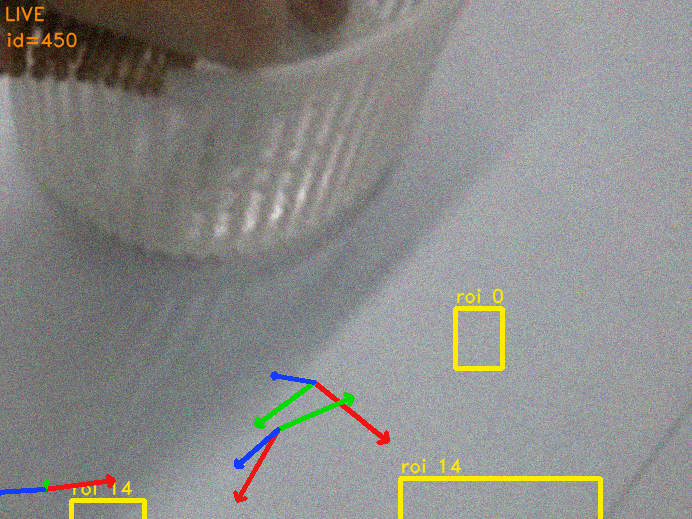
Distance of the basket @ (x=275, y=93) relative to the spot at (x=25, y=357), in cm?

10.3 cm.

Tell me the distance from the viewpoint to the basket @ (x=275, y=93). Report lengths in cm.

20.0 cm.

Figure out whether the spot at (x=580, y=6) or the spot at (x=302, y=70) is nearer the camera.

The spot at (x=302, y=70).

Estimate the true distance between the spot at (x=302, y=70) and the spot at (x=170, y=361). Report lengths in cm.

9.7 cm.

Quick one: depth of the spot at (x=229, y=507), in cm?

24.5 cm.

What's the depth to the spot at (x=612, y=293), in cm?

30.3 cm.

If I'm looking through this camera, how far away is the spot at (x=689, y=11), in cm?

37.2 cm.

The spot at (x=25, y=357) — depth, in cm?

25.0 cm.

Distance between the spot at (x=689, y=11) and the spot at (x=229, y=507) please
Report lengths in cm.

24.7 cm.

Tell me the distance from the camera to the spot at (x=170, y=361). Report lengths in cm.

25.9 cm.

